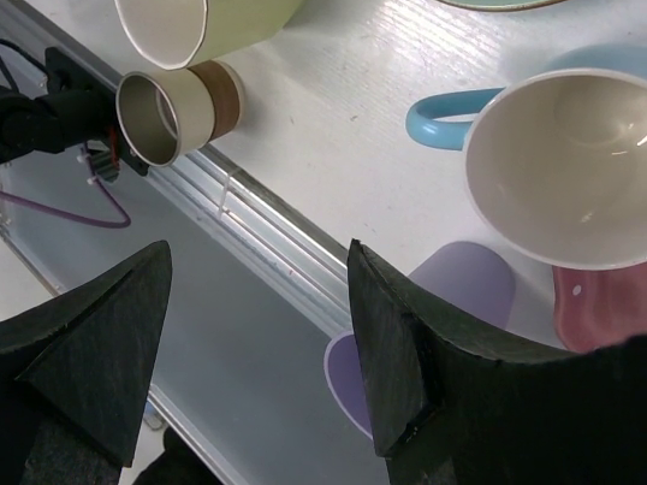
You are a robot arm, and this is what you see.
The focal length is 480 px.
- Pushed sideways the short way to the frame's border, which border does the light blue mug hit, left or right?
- Right.
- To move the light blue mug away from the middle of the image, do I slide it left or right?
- Right.
